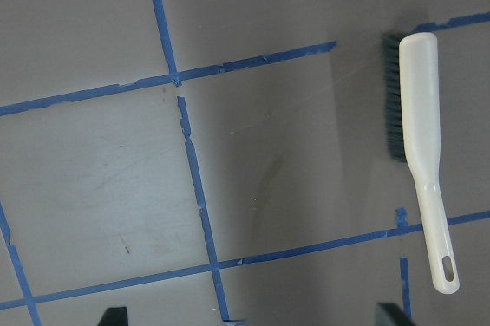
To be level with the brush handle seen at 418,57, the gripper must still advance 10.4 inches.
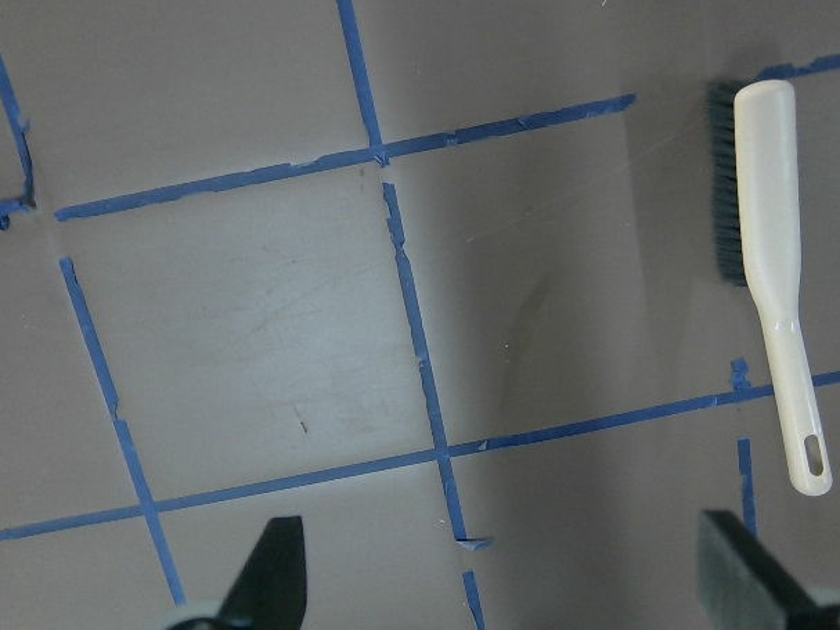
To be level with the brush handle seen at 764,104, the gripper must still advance 10.4 inches.
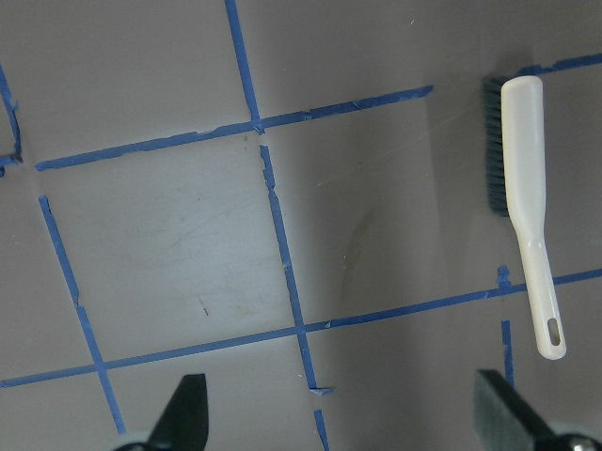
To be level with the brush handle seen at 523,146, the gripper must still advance 10.5 inches.
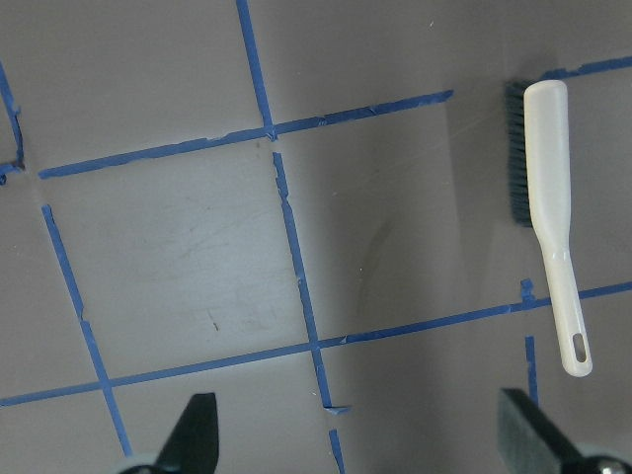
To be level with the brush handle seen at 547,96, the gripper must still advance 10.4 inches.
